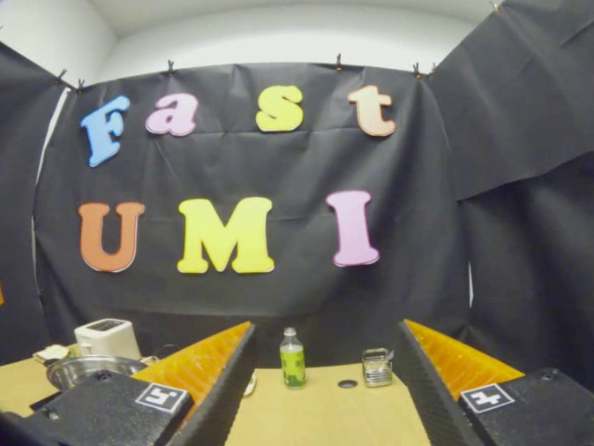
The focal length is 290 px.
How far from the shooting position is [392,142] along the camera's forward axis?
42.78 inches

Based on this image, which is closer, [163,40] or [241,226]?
[241,226]

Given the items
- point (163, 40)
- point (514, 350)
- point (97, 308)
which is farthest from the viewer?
point (163, 40)

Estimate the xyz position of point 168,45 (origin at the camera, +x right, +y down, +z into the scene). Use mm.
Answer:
(-1142, -1668, 1779)

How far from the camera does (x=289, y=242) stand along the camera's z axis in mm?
1019

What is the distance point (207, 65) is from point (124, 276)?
45.58 inches

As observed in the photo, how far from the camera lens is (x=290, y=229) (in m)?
1.030

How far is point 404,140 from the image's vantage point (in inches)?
42.10

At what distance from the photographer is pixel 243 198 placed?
1.049m

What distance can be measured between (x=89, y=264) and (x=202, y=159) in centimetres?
67.0

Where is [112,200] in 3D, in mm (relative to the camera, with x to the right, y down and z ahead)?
(-748, -98, 975)

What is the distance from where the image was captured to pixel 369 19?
5.994ft

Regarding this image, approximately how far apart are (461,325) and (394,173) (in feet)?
2.406

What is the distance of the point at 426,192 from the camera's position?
1.027 meters

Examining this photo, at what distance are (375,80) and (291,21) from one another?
4.420ft

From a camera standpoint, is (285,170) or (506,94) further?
(285,170)

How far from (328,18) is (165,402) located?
2.712 meters

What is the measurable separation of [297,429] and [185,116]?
4.173ft

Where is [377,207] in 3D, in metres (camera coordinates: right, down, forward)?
(0.296, -0.062, 1.022)

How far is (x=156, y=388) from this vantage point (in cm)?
7.2

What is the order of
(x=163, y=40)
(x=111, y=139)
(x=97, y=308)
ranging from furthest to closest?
(x=163, y=40) > (x=111, y=139) > (x=97, y=308)

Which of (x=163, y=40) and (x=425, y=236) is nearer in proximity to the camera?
(x=425, y=236)

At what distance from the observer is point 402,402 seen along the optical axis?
50.3 centimetres
